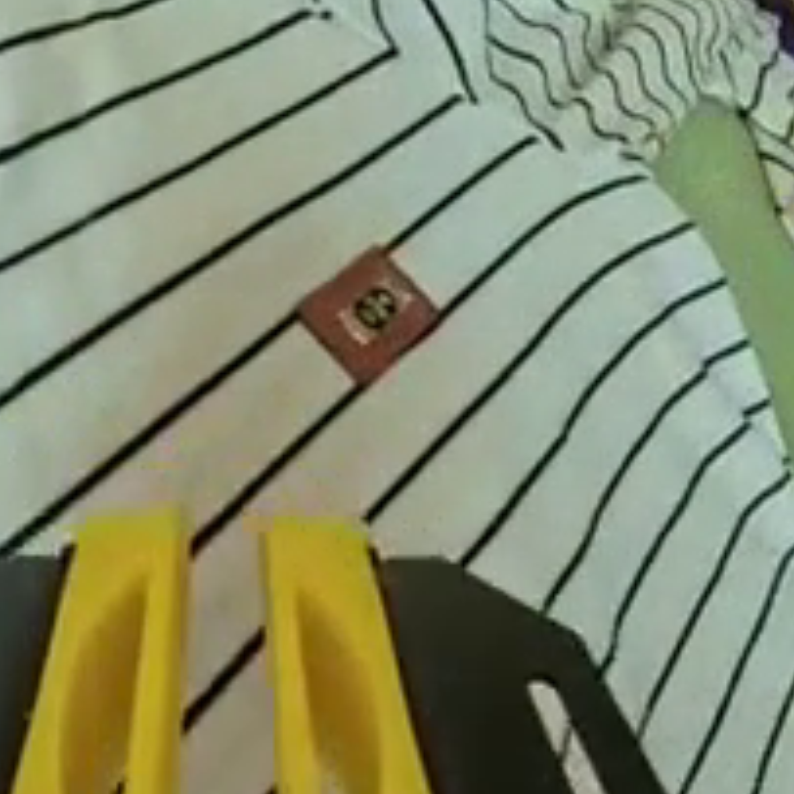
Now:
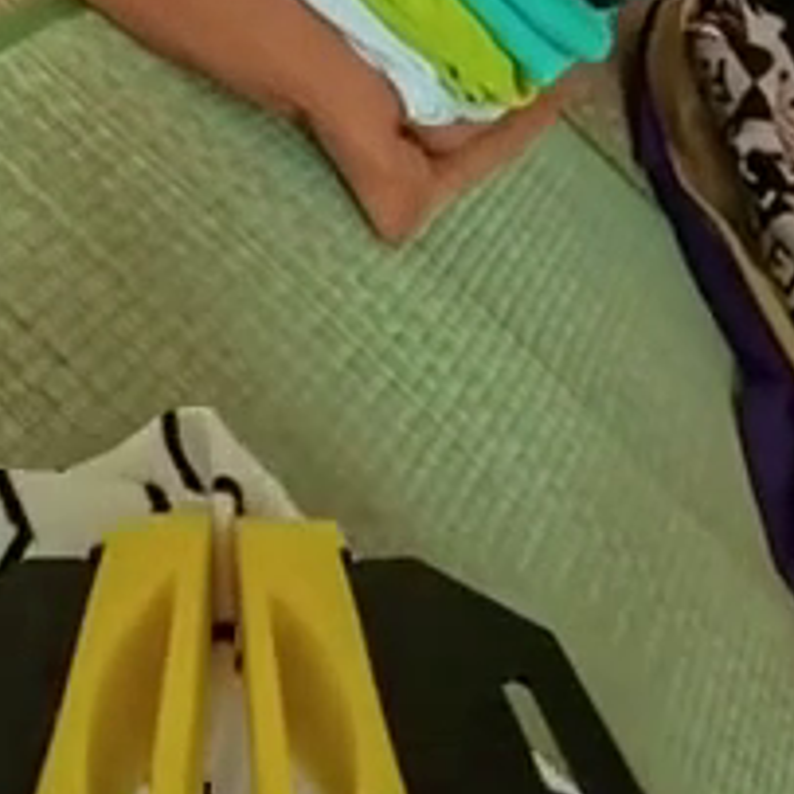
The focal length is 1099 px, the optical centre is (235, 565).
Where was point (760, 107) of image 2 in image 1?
out of view
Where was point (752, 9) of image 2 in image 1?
out of view
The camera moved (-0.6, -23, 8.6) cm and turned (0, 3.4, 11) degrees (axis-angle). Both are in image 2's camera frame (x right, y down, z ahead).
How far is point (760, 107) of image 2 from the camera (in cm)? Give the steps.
Same point in image 1: out of view, so can't triangulate
Depth: about 44.7 cm
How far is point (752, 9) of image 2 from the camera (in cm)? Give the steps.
Same point in image 1: out of view, so can't triangulate
Depth: about 48.3 cm
